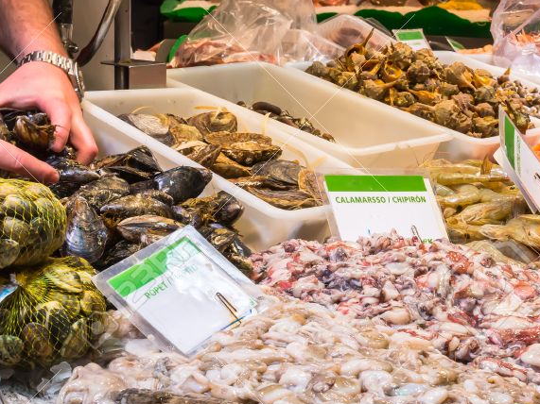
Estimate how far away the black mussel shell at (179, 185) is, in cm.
240.4
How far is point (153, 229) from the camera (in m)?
2.123
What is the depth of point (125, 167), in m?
2.521
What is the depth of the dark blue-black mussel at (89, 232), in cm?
201.4
